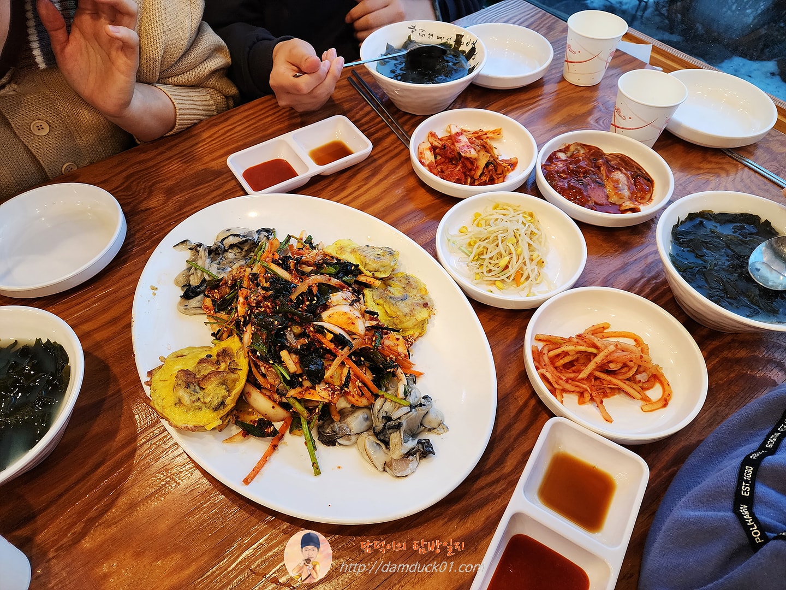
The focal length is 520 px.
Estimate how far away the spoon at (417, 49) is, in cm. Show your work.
Edges: (294, 77), (443, 46)
Physical span across the view ≈ 18.1 cm
Span in the image = √((443 - 294)² + (77 - 46)²) = 152 px
Distance = focal length × physical span / span in the image = 520 × 18.1 / 152 = 61.9 cm
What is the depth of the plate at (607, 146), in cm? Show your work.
Edges: (535, 178), (674, 178)
Physical span across the view ≈ 15.1 cm
Span in the image = 674 - 535 = 139 px
Distance = focal length × physical span / span in the image = 520 × 15.1 / 139 = 56.5 cm
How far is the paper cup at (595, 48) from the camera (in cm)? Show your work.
Edges: (595, 10), (595, 85)
Physical span across the view ≈ 9.7 cm
Span in the image = 85 - 10 = 75 px
Distance = focal length × physical span / span in the image = 520 × 9.7 / 75 = 67.3 cm
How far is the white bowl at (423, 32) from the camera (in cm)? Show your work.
Edges: (360, 56), (486, 56)
Physical span across the view ≈ 15.7 cm
Span in the image = 486 - 360 = 126 px
Distance = focal length × physical span / span in the image = 520 × 15.7 / 126 = 64.8 cm
